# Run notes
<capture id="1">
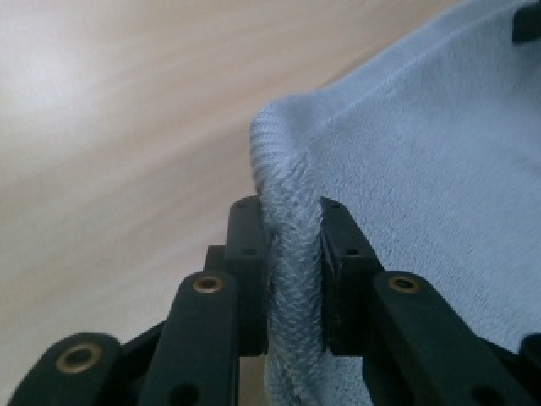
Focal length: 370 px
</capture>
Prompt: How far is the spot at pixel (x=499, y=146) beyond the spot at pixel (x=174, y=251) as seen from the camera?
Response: 10.5cm

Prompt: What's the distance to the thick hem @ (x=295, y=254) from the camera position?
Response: 9.0cm

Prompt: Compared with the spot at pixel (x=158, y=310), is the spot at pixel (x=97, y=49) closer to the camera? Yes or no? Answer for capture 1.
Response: no

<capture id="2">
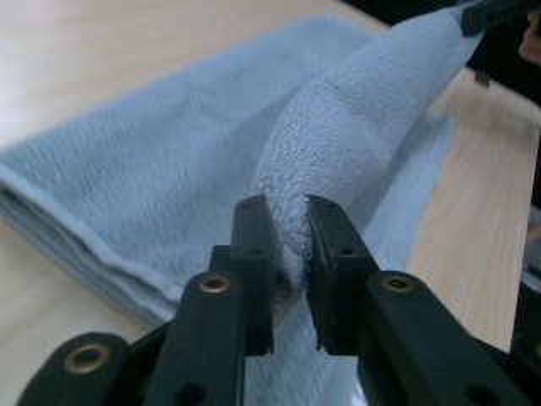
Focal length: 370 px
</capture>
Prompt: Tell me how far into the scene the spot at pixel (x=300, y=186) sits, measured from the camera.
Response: 12.9cm

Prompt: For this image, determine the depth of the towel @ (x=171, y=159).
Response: 23.7cm

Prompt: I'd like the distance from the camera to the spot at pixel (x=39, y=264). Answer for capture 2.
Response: 17.4cm

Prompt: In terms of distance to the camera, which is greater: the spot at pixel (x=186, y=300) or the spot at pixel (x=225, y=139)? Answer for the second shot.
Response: the spot at pixel (x=225, y=139)

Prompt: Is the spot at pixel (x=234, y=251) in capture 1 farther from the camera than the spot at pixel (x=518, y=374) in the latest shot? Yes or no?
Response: yes

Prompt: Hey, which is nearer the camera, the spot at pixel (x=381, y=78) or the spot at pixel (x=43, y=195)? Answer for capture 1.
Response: the spot at pixel (x=43, y=195)

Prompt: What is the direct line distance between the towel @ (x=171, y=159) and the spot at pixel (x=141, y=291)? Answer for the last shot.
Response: 10.1cm

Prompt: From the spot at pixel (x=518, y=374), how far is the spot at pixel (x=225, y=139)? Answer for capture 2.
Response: 23.5cm

